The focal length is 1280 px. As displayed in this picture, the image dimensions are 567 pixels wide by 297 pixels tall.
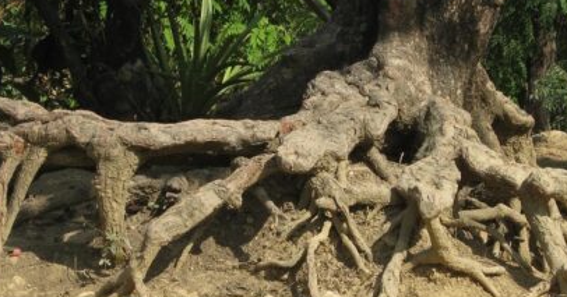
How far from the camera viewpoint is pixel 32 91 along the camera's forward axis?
30.1 ft

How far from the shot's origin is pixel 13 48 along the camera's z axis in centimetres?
923

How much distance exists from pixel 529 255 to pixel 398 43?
125 cm

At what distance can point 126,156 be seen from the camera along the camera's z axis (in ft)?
18.1

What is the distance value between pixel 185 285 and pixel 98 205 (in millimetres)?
559

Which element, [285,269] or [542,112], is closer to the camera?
[285,269]

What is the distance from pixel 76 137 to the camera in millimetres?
5453

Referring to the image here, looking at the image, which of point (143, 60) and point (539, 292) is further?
point (143, 60)

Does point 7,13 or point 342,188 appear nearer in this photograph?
point 342,188

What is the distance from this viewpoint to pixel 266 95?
6.64 metres

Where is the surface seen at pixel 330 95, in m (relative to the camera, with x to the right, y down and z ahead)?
(0.22, -0.25, 5.99)

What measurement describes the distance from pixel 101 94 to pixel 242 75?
110 centimetres

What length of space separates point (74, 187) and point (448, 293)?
2269 mm

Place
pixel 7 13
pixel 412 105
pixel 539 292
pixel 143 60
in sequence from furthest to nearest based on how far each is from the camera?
pixel 7 13
pixel 143 60
pixel 412 105
pixel 539 292

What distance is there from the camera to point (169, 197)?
19.2ft

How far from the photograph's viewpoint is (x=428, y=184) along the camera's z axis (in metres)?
5.27

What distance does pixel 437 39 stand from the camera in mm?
6268

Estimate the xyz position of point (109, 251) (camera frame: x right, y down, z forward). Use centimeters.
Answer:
(-73, 43, 542)

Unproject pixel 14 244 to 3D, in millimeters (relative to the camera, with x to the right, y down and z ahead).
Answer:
(-1238, 443, 5933)

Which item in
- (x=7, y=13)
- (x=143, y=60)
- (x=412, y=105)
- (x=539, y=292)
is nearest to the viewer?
(x=539, y=292)

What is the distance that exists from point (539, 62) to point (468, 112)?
6.25 metres

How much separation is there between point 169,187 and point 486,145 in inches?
65.7

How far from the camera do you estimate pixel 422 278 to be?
5.22 meters
